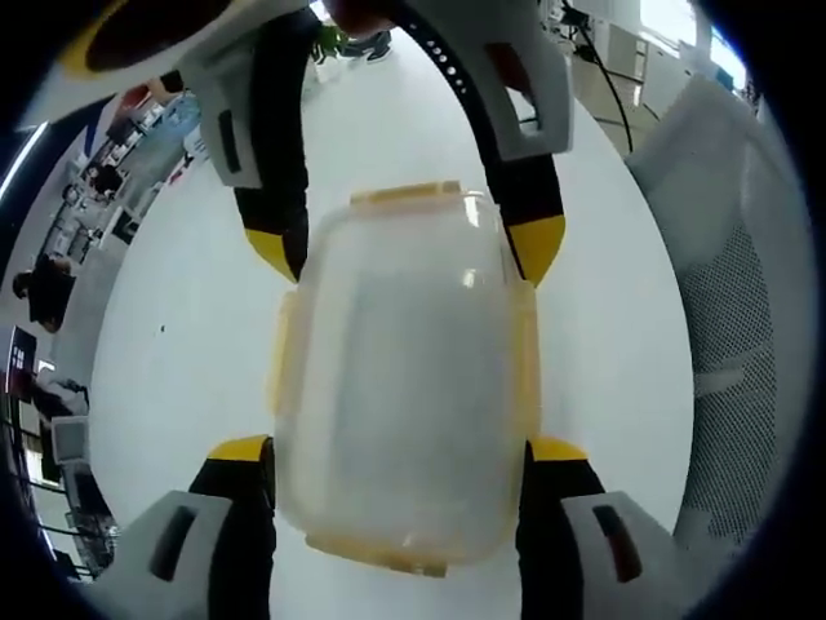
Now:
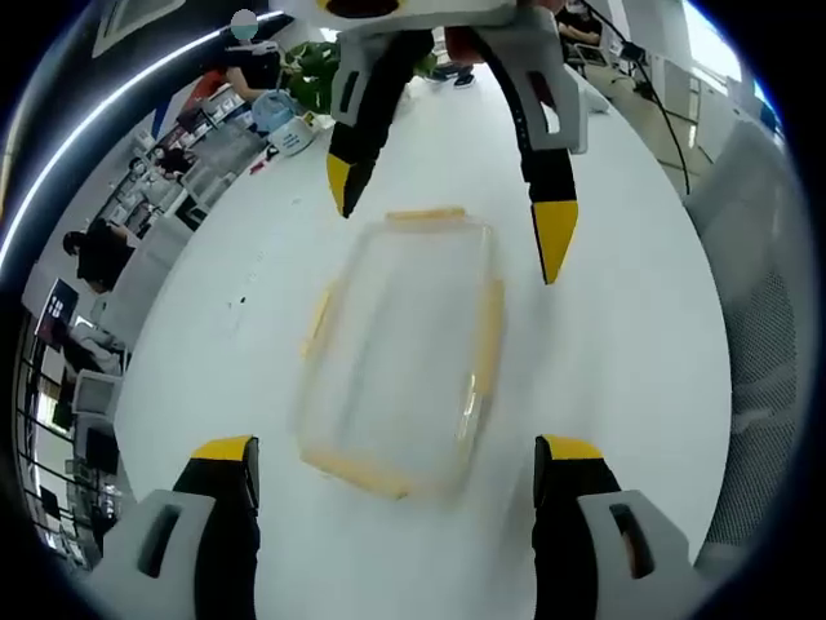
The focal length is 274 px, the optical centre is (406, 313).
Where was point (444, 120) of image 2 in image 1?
[349, 99]
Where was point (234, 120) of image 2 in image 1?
[162, 124]
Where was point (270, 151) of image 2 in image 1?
[187, 157]
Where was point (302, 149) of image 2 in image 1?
hidden
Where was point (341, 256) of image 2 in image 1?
[235, 272]
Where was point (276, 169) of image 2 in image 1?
[191, 177]
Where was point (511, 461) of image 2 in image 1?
[415, 492]
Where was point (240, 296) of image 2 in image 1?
[160, 325]
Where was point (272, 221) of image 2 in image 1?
[183, 238]
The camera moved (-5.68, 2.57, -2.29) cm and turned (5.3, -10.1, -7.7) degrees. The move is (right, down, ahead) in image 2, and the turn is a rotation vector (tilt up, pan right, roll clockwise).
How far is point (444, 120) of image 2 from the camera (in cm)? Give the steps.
Match in image 1: (349, 99)
Lens distortion: too large to triangulate
Depth ≈ 42.0 cm
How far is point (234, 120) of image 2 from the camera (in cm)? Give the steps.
Match in image 1: (162, 124)
Lens distortion: too large to triangulate
Depth ≈ 188.8 cm
